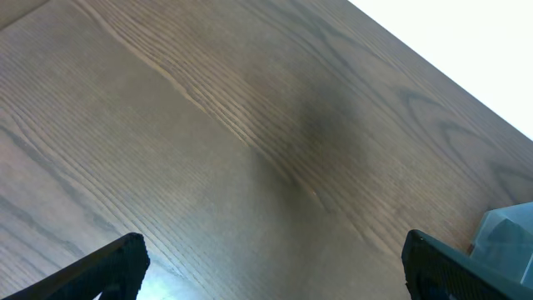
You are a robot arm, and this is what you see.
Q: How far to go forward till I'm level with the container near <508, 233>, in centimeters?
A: 21.1
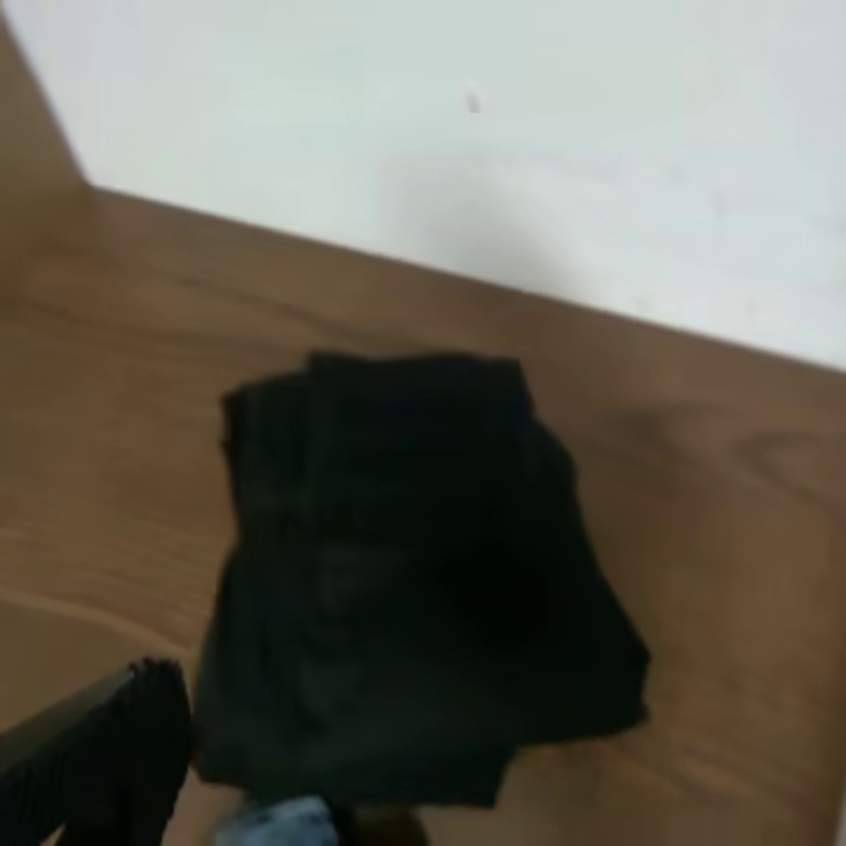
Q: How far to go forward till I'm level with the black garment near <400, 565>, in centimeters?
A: 29.6
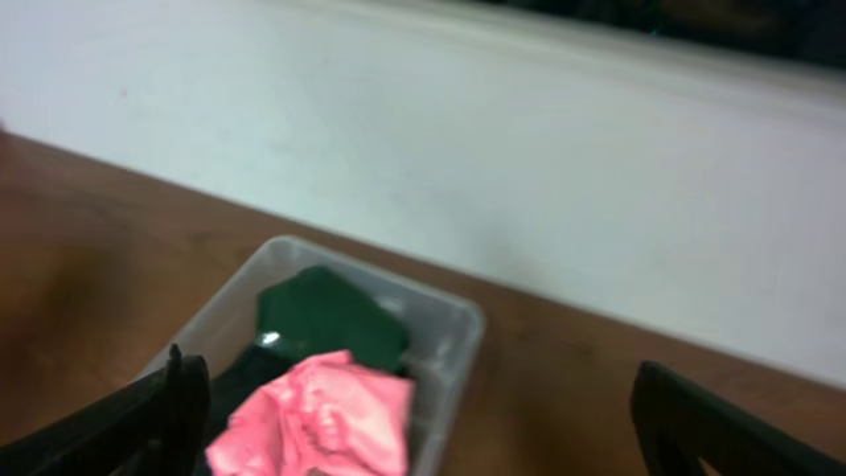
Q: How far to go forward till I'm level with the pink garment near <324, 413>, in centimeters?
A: 21.7
